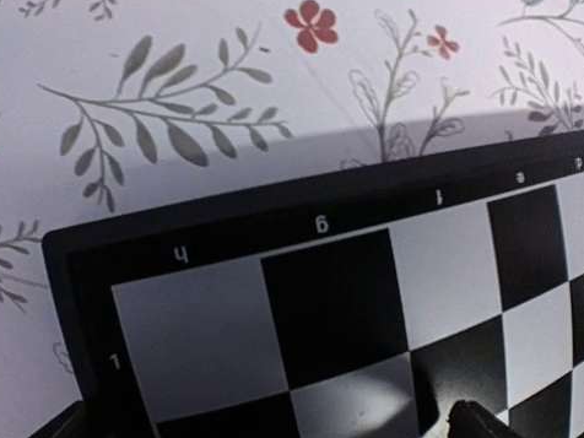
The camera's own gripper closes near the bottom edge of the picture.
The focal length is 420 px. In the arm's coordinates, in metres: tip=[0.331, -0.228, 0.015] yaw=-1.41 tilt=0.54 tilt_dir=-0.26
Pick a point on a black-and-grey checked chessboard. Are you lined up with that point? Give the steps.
Black-and-grey checked chessboard: pixel (304, 371)
Spot straight below the gripper: (276, 430)
Offset right in the picture ≈ 0.007 m
Offset up in the picture ≈ 0.015 m
Picture right, in the arm's axes = (cos(yaw), sin(yaw)) = (cos(-1.41), sin(-1.41)) = (0.160, -0.987)
Picture up, in the arm's axes = (-sin(yaw), cos(yaw)) = (0.987, 0.160)
Move = offset right × picture right + offset up × picture up = 0.007 × (0.160, -0.987) + 0.015 × (0.987, 0.160) = (0.016, -0.005) m
Goal = tip + move = (0.331, -0.228) + (0.016, -0.005) = (0.347, -0.233) m
Length of the move = √(0.016² + (-0.005)²) = 0.017 m
Lined up (within 0.02 m)? 0.017 < 0.02, so yes
